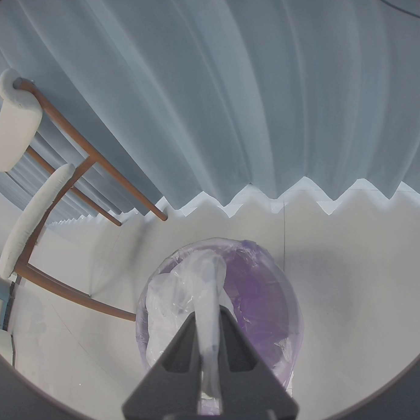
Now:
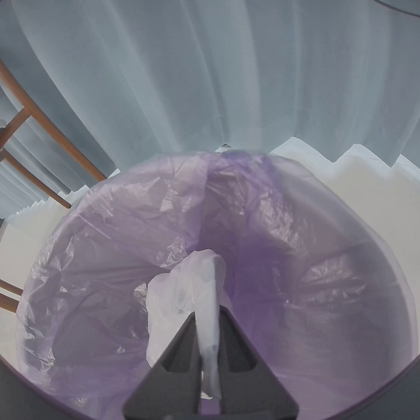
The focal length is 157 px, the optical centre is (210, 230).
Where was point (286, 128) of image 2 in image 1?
[297, 172]
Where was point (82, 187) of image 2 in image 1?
[132, 209]
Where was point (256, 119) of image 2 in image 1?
[271, 173]
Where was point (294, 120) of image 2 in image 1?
[304, 164]
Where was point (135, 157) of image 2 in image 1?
[179, 192]
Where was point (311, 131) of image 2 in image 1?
[317, 174]
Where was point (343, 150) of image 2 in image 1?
[346, 187]
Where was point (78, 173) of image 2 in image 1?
[131, 200]
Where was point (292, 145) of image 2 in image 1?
[304, 183]
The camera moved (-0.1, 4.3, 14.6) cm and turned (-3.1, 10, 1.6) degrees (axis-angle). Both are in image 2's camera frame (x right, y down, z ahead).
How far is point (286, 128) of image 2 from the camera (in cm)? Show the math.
In image 1: (297, 172)
Lens distortion: too large to triangulate
Depth ~ 33.7 cm
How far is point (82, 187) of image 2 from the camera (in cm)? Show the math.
In image 1: (132, 209)
Lens distortion: too large to triangulate
Depth ~ 56.1 cm
